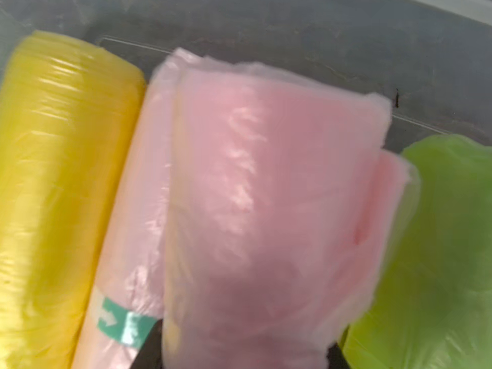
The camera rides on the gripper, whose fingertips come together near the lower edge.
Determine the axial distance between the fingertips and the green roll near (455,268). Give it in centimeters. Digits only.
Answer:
2
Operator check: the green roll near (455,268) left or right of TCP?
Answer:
right
